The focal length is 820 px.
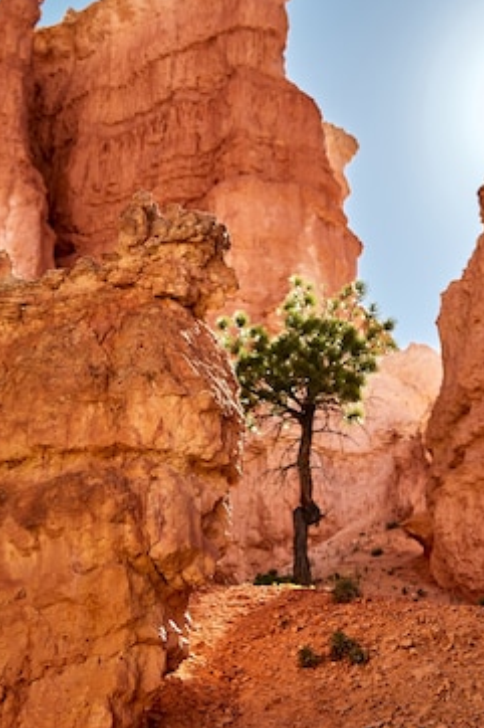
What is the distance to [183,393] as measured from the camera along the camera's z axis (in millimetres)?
10381

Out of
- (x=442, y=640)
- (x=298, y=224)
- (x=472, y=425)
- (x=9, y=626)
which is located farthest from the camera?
(x=298, y=224)

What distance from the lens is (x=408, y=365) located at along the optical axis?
1764 inches

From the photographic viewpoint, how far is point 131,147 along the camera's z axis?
146ft

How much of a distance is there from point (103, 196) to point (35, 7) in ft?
39.6

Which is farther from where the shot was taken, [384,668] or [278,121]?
[278,121]

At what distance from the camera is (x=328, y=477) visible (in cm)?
3145

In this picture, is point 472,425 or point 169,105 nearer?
point 472,425

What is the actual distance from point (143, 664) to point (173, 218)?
5902 mm

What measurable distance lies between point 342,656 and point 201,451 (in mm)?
3813

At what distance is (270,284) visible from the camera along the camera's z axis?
3885cm

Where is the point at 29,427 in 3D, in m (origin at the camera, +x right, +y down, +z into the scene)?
(-2.64, 0.78, 10.42)

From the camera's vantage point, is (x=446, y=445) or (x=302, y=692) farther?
(x=446, y=445)

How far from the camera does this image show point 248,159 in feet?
134

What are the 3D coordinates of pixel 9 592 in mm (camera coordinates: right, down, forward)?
(-2621, 2571, 9564)

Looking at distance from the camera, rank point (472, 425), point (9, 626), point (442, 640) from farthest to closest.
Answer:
1. point (472, 425)
2. point (442, 640)
3. point (9, 626)

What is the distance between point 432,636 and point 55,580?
5.41m

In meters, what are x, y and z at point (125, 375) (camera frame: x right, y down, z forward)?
(-1.47, 0.13, 10.55)

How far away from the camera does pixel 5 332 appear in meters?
11.4

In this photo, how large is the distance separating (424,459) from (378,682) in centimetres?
2007

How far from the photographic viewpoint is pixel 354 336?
75.5 ft

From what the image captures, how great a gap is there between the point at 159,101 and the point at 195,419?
3783cm

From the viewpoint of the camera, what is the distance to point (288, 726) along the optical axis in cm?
1020
